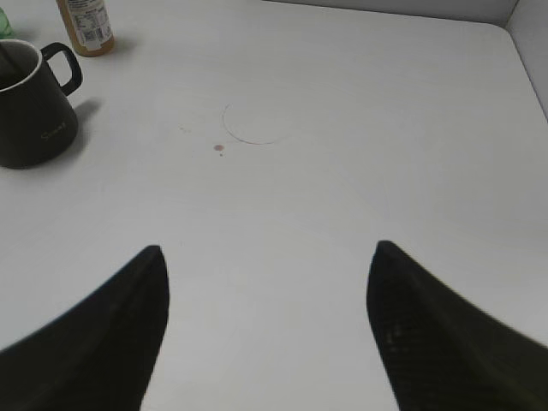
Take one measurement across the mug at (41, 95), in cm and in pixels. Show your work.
True span ≈ 10.5 cm
Opposite edges: (41, 50), (41, 163)
Apparent span = 163 - 50 = 113 px
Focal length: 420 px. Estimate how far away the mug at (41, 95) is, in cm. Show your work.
Depth = focal length × true span / apparent span = 420 × 10.5 / 113 = 39.0 cm
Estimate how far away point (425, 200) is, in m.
0.404
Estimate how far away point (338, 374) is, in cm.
30.2
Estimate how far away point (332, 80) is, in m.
0.515
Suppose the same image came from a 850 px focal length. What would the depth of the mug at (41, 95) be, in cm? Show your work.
Depth = focal length × true span / apparent span = 850 × 10.5 / 113 = 79.0 cm
